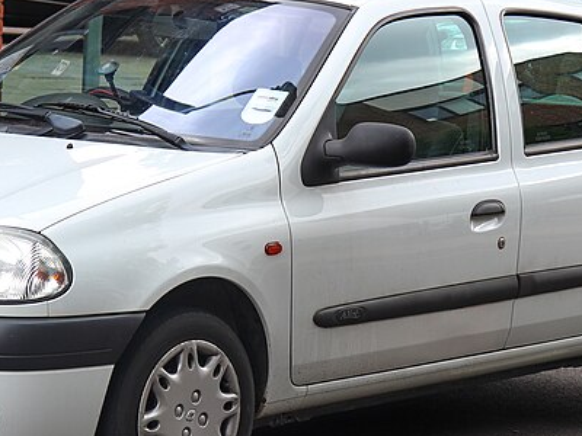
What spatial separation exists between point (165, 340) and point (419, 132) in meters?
1.41

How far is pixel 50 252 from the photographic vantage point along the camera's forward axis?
531 cm

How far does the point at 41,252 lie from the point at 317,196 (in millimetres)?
1077

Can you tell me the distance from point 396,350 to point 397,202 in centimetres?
48

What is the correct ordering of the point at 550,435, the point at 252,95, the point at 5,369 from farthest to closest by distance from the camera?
the point at 550,435 → the point at 252,95 → the point at 5,369

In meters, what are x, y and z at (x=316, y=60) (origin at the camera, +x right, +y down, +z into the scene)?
(0.08, -0.50, 6.26)

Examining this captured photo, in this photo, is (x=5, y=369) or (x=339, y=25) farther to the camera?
(x=339, y=25)

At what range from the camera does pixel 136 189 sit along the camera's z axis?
5.58 metres

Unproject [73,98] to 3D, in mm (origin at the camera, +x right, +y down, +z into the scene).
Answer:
(-696, -384, 6337)

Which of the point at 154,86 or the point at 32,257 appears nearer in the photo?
the point at 32,257

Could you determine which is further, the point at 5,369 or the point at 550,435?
the point at 550,435

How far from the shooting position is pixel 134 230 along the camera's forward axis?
18.0 ft

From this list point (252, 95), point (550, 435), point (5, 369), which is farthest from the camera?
point (550, 435)

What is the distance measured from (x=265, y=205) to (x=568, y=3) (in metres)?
2.03

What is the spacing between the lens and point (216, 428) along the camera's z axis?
18.9 feet

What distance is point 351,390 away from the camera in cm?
628

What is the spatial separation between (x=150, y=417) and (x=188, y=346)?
23cm

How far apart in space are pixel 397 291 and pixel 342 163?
1.59 feet

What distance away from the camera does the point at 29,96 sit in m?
6.48

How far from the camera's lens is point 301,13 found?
648cm

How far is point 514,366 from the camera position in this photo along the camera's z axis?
694 cm

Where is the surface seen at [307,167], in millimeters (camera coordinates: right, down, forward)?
(51, -152, 6036)

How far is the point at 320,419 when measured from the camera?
293 inches
